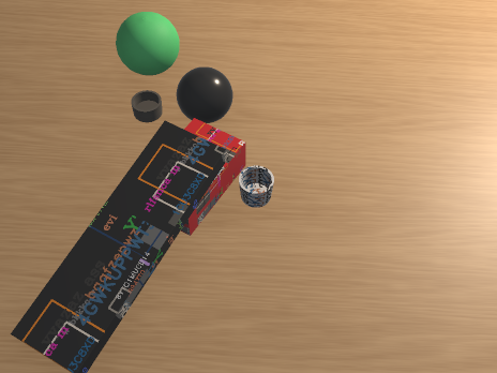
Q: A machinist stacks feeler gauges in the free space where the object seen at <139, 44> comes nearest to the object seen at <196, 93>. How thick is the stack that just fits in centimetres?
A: ~3.3 cm.
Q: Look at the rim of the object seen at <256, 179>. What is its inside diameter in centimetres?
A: ~2.8 cm.
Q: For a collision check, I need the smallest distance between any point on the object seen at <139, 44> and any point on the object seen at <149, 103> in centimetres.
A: ~2.2 cm.
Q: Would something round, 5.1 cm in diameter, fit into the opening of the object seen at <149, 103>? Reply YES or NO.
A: NO.
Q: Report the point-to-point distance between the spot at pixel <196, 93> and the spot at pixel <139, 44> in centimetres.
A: ~8.8 cm.
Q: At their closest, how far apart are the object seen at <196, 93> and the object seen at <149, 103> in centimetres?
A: ~1.8 cm.
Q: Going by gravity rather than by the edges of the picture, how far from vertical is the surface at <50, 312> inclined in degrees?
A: ~77°.
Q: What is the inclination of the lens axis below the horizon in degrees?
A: ~53°.
